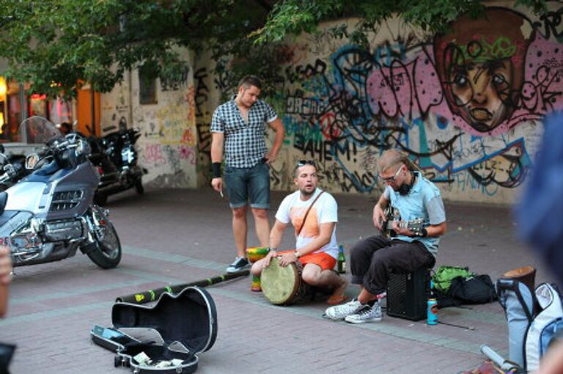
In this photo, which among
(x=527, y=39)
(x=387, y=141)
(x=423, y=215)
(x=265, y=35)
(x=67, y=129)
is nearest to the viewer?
(x=423, y=215)

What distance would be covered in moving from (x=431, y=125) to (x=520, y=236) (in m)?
12.3

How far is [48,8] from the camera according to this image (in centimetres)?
1284

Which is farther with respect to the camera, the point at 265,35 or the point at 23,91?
the point at 23,91

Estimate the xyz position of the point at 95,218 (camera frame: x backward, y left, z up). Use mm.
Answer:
(-8523, 1893, -325)

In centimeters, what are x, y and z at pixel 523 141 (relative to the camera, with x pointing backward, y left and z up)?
(-1231, -357, 67)

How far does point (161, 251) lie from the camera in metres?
10.0

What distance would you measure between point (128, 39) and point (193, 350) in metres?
9.64

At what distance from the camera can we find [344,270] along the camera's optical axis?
8078 mm

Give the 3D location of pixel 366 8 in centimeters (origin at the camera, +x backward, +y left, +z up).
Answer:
(-994, -101, 212)

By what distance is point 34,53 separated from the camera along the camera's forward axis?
44.6 ft

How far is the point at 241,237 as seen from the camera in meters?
8.48

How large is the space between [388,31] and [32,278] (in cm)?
778

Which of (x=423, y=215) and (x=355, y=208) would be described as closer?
(x=423, y=215)

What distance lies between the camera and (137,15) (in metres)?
13.3

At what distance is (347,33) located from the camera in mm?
12500

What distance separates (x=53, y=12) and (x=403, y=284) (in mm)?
8245

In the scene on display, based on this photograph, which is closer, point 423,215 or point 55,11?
point 423,215

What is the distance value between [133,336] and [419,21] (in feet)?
16.2

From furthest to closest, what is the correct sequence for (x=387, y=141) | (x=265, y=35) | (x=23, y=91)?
(x=23, y=91) > (x=387, y=141) > (x=265, y=35)

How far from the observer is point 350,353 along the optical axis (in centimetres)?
562

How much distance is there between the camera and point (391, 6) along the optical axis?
10047 mm

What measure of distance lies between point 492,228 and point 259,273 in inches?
183
